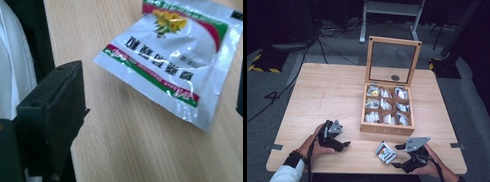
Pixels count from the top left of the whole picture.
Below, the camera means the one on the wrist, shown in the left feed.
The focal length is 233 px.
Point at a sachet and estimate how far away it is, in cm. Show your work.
Position in the image: (173, 53)
Opposite edges: (124, 32), (226, 73)
Span in pixels = sqrt((226 - 124)^2 + (73 - 32)^2) = 110 px
Real span: about 6.6 cm
Distance = focal length * real span / span in pixels = 233 * 6.6 / 110 = 14.0 cm
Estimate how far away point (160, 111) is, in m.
0.132
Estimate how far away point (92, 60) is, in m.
0.151
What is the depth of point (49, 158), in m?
0.065
